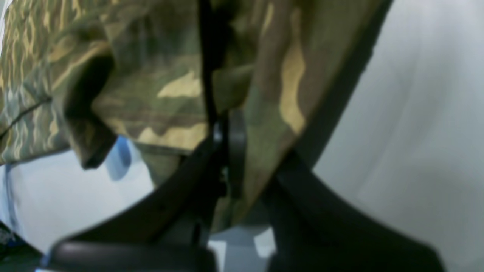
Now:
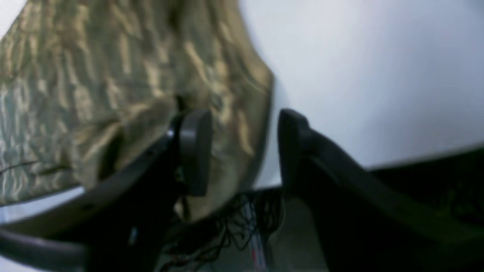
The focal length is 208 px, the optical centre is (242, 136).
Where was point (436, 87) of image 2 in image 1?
out of view
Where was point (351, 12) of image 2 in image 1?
out of view
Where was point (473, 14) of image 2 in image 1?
out of view
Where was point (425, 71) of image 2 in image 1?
out of view
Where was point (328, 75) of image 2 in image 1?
out of view
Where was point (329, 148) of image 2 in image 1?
on the gripper
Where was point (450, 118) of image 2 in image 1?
out of view
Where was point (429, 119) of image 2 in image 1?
out of view
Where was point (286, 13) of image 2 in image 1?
out of view
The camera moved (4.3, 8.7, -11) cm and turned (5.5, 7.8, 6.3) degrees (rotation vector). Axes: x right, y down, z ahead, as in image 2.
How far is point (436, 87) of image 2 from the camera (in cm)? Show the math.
Same point in image 1: out of view, so can't triangulate
Depth by eye ≈ 14.8 cm
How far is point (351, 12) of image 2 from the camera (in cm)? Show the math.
Same point in image 1: out of view, so can't triangulate
Depth by eye ≈ 16.8 cm
